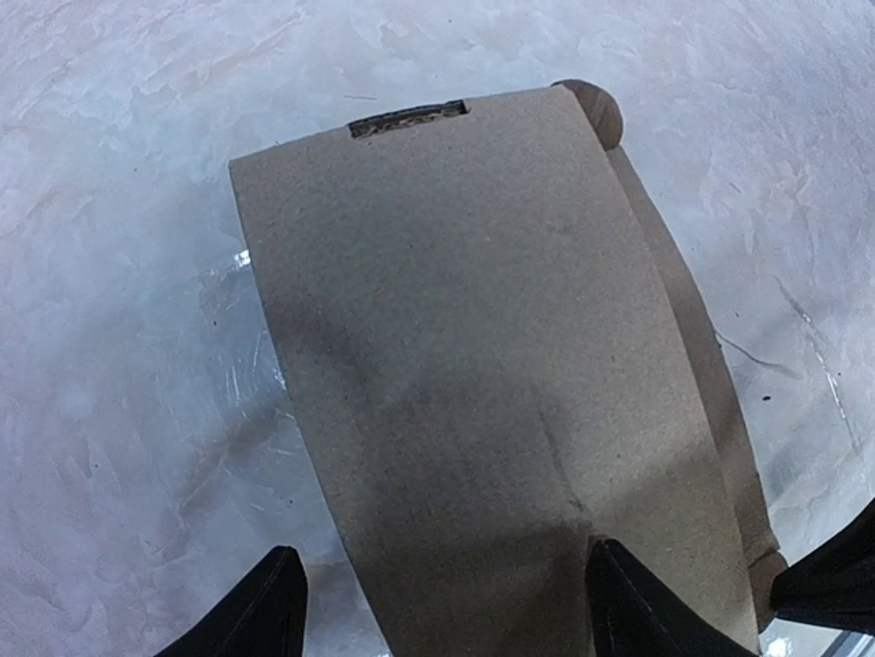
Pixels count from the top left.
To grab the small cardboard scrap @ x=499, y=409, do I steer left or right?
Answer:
right
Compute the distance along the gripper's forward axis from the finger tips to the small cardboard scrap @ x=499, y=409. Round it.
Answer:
2 centimetres
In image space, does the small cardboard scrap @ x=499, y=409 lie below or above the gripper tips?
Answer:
above
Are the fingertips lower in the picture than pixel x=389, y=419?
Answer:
yes
